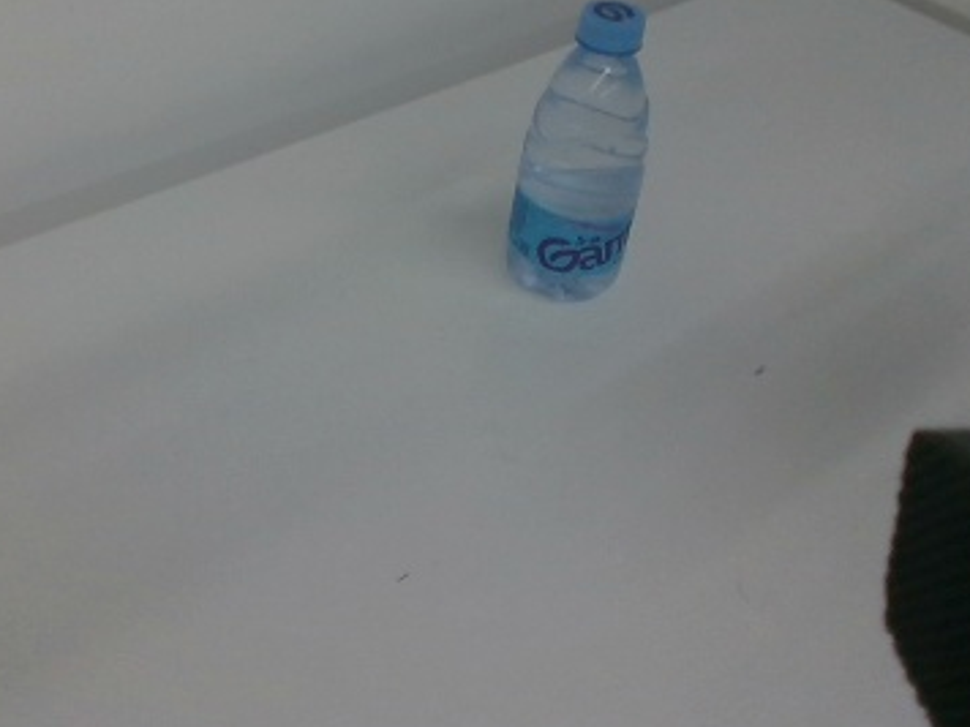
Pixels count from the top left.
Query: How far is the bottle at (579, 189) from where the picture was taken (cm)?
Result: approximately 61.9 cm
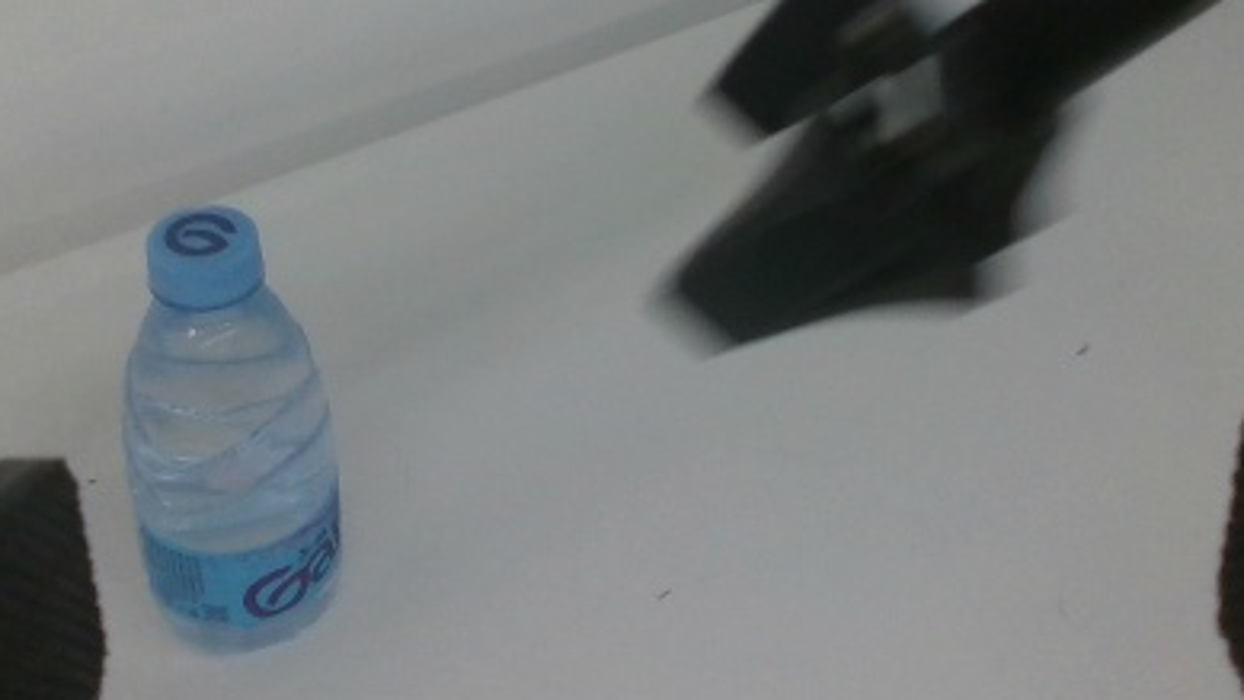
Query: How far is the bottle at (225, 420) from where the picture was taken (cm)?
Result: approximately 43.4 cm
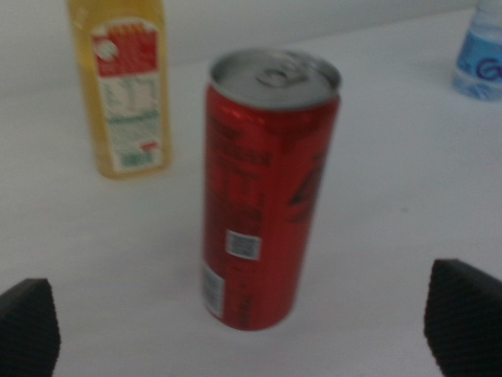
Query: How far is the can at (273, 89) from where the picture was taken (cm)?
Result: approximately 18.8 cm
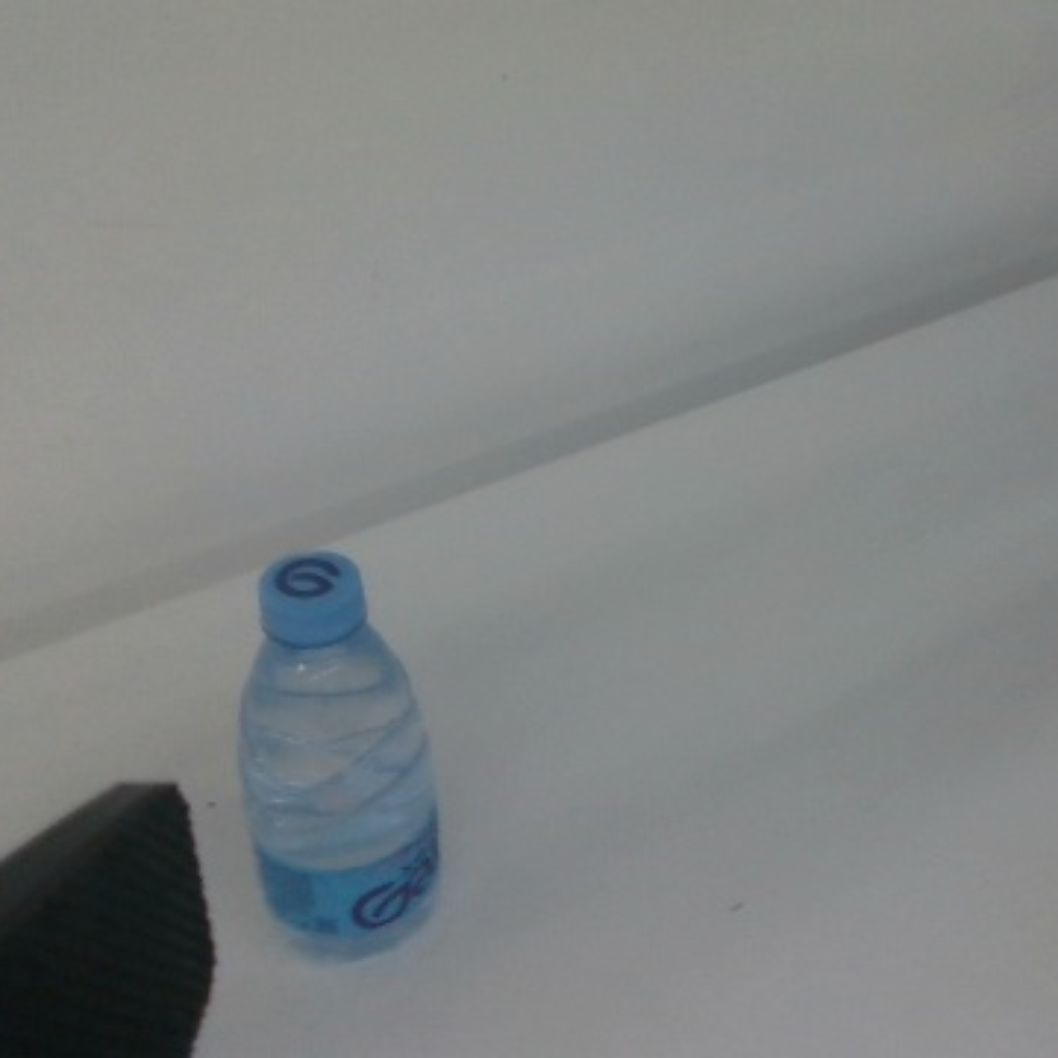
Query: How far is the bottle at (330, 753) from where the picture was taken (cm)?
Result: approximately 43.5 cm
